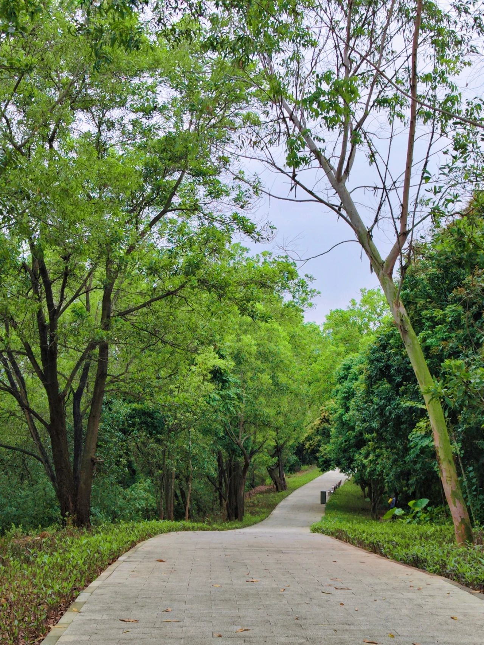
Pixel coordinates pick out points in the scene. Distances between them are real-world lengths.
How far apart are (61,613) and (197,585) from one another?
157 cm

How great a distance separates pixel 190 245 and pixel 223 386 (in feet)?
29.2

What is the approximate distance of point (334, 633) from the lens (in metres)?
4.30

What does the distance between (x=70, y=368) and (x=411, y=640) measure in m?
16.2

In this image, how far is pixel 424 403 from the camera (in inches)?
577

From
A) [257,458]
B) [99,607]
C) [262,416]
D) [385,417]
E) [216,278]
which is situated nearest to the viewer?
[99,607]

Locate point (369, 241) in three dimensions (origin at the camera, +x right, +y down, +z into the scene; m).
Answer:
(2.20, -1.41, 9.88)

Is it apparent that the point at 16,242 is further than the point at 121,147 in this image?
No

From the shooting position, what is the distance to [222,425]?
80.6 ft

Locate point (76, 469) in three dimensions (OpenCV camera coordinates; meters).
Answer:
(-4.47, 3.96, 15.46)

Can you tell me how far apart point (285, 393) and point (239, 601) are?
21.7 m

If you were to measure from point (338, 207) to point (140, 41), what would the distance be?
16.0ft

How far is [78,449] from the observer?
15.8 meters

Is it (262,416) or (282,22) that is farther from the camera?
(262,416)

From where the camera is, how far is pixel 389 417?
56.1 feet

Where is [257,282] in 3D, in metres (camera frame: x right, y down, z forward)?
(0.37, -0.98, 13.86)

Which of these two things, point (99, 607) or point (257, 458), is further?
point (257, 458)

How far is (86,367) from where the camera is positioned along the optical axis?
49.4 feet

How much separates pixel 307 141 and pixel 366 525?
9.77 metres

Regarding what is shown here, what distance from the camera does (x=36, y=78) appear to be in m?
10.5

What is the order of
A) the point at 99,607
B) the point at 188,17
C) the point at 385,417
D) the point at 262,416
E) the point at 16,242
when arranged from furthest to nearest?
1. the point at 262,416
2. the point at 385,417
3. the point at 16,242
4. the point at 188,17
5. the point at 99,607

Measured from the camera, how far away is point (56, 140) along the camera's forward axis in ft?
39.7

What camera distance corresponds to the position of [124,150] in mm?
13719
